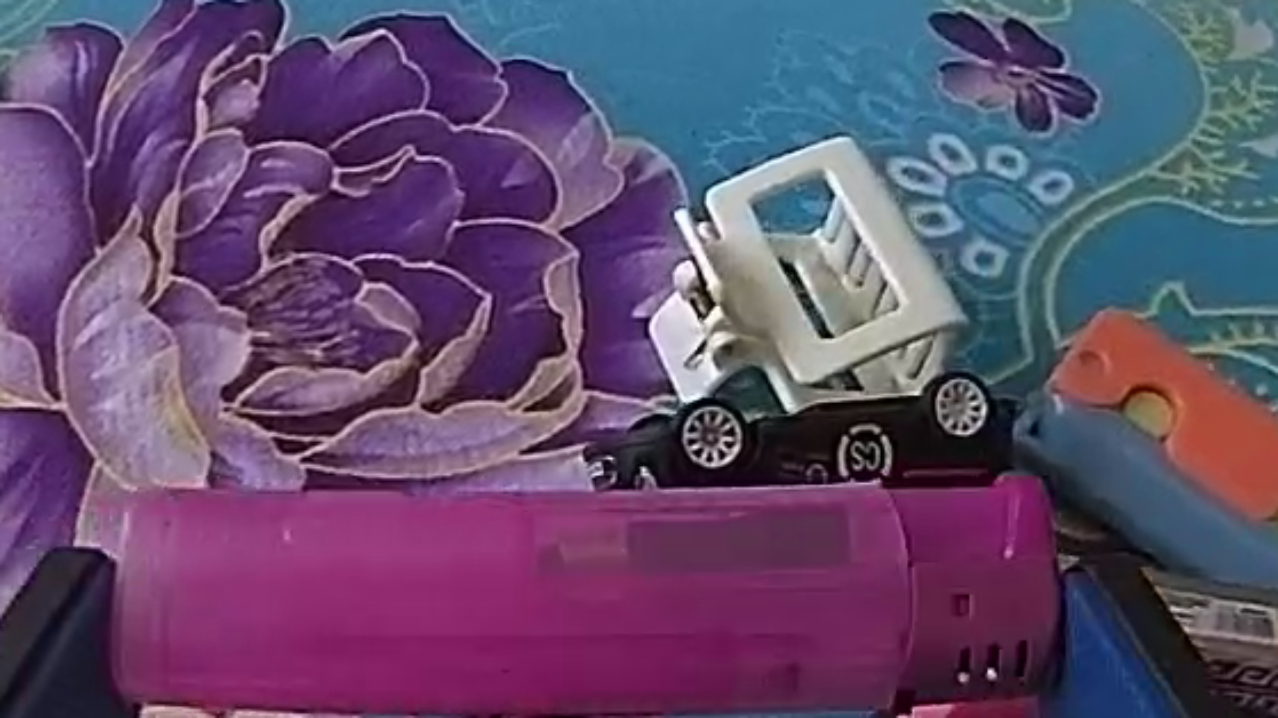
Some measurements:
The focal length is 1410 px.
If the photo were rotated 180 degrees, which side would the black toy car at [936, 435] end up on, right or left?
left
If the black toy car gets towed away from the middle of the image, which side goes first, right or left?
right
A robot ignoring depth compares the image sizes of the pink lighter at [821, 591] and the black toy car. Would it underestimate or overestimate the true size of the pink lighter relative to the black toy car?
overestimate
